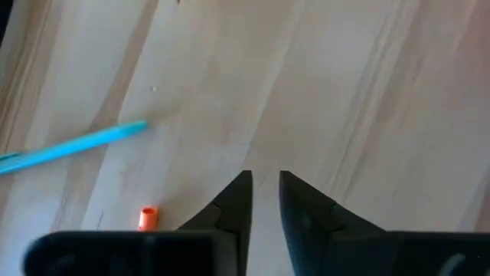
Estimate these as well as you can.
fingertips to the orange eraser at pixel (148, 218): 9.4 centimeters
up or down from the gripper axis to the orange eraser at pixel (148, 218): down
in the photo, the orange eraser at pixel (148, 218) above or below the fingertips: below
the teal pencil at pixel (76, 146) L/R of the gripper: left
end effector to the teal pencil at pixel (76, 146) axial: 5.3 centimeters
